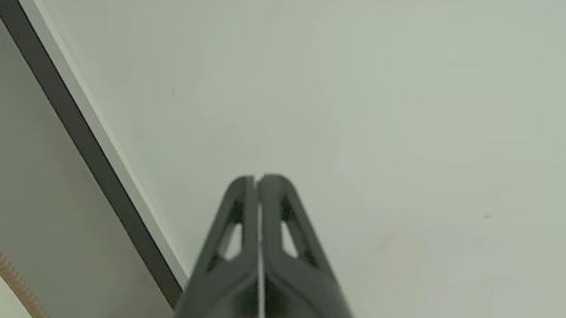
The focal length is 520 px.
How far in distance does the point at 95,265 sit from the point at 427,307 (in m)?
0.586

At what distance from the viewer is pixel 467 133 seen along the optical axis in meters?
0.745

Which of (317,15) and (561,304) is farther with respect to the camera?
(561,304)

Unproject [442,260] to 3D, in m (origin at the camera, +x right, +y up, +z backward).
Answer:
(0.266, -0.170, -0.880)

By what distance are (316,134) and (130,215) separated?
1.186 feet

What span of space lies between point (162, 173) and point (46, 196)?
183 mm

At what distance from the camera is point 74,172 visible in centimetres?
79.9

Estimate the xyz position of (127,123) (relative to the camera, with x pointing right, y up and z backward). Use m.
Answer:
(-0.243, 0.056, -0.786)

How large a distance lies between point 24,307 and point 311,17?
1.564 ft

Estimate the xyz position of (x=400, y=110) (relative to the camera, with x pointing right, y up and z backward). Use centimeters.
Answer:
(16.4, 7.0, -73.3)

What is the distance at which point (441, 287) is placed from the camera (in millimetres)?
913

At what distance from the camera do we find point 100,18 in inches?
27.31

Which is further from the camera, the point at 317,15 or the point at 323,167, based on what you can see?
the point at 323,167

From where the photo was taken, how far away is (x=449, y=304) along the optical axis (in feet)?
3.064

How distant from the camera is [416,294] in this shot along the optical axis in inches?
36.51

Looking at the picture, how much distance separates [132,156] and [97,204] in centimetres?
10.8

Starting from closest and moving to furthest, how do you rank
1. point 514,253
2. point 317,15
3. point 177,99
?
point 317,15 < point 177,99 < point 514,253

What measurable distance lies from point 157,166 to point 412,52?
1.410 ft

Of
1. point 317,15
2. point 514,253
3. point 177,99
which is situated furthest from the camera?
point 514,253

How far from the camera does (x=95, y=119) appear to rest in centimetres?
77.7

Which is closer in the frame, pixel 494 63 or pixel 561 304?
pixel 494 63

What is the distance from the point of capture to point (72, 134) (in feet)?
2.617

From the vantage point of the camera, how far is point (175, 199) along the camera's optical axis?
2.821 ft
